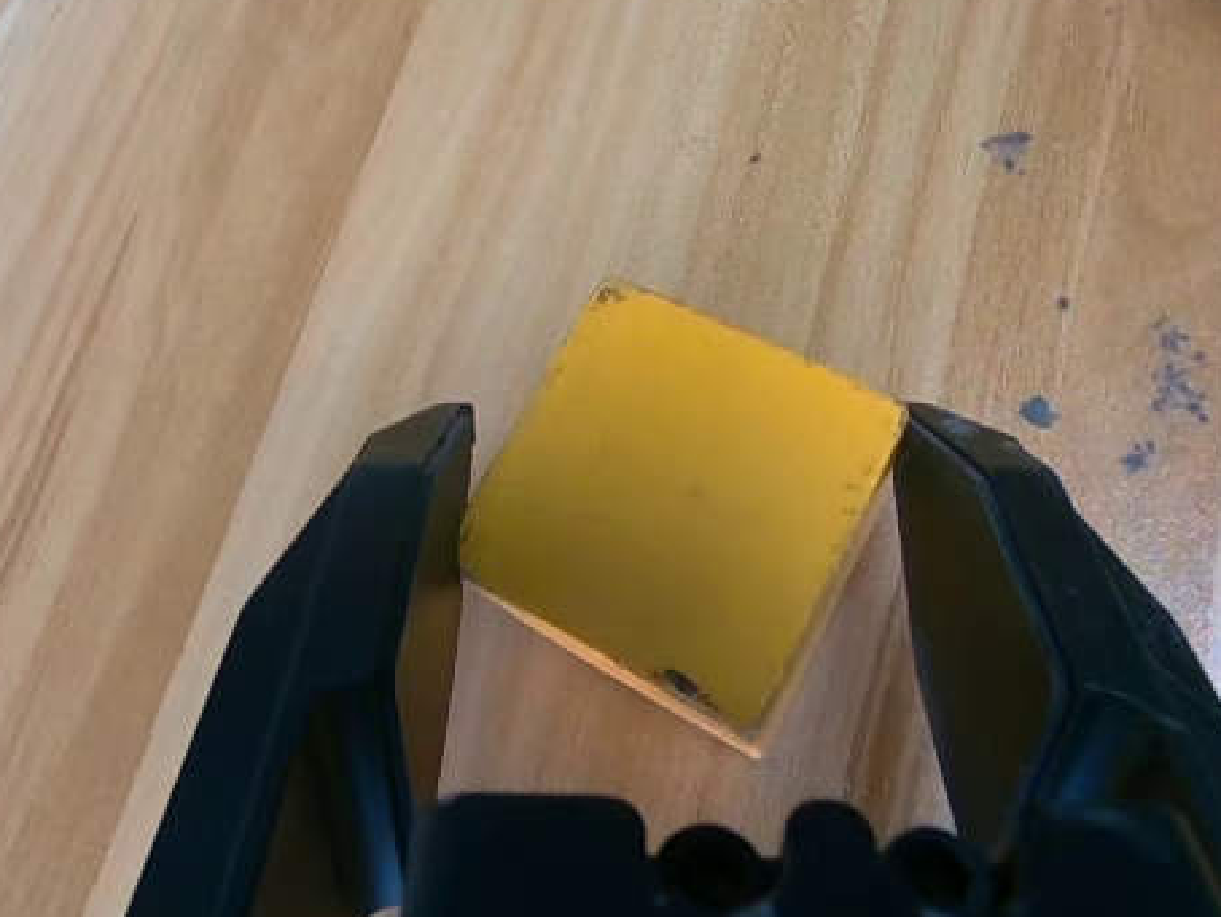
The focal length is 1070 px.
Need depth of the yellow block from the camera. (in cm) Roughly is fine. roughly 12 cm
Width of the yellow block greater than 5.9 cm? no
